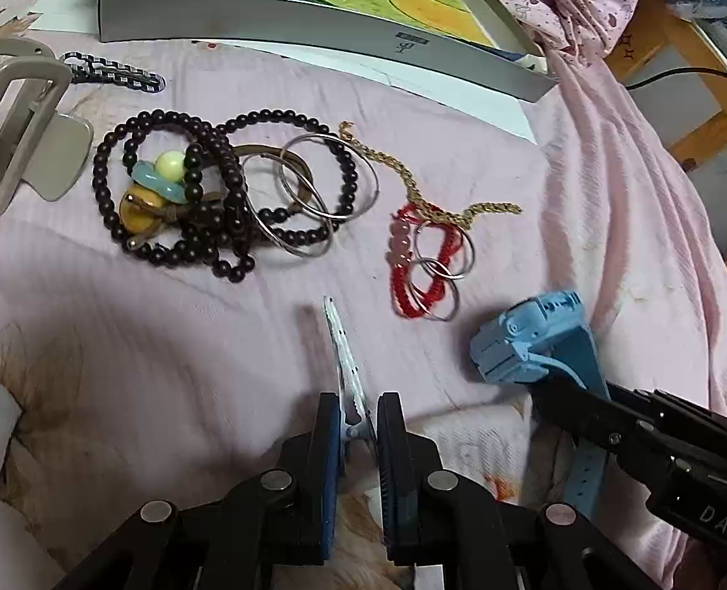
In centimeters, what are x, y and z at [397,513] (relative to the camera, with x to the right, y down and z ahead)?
(0.7, 4.3, 6.8)

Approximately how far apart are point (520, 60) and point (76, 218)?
0.295 m

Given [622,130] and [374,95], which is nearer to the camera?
[374,95]

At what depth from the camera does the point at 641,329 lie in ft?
0.739

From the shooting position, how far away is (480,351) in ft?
0.482

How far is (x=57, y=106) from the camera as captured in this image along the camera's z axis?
0.115 meters

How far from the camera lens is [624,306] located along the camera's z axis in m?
0.215

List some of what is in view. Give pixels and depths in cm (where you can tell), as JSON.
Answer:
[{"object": "grey box", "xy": [289, 31], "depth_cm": 17.9}, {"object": "pink floral bedspread", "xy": [98, 354], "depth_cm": 9.3}, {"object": "gold chain", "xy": [421, 208]}, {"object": "white hair clip", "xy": [341, 360], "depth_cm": 12.7}, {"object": "chequered hair pin", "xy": [113, 68], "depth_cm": 13.0}]

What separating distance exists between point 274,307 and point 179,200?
0.156ft

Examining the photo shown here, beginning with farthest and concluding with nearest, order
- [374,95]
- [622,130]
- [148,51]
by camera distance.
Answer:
[622,130] → [374,95] → [148,51]

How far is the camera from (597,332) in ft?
0.643

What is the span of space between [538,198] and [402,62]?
12.8 centimetres

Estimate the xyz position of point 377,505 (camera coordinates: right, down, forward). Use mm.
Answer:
(5, 70, 116)

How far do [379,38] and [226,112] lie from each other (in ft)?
0.374

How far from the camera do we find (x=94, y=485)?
7.9 centimetres

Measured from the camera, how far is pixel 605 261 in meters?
0.239

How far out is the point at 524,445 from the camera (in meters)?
0.147

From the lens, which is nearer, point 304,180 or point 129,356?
point 129,356
